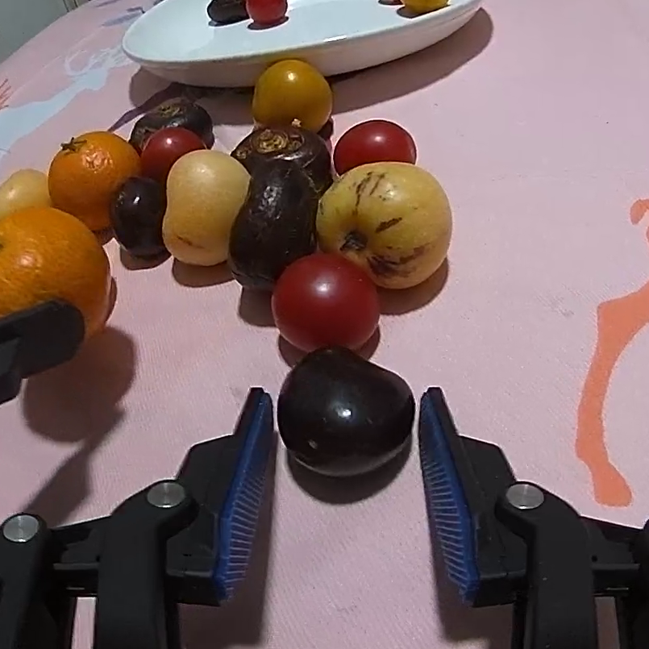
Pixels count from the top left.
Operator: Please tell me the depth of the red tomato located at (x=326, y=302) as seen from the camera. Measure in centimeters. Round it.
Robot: ~13 centimetres
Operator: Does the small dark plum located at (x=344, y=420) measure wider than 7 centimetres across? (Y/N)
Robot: N
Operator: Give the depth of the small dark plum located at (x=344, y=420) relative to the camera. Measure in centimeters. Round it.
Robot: ~10 centimetres
